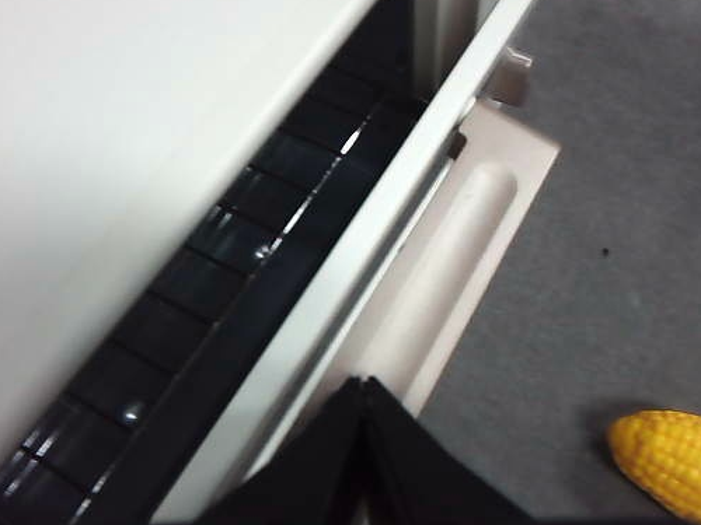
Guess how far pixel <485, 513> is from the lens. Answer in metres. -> 0.079 metres
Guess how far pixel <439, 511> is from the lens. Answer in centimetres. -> 7.9 centimetres
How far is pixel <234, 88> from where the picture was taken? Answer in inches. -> 5.2 inches
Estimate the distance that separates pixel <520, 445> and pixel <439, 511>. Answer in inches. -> 9.0 inches
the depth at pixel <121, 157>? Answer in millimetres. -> 127 millimetres
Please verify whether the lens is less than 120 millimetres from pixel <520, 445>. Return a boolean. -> false
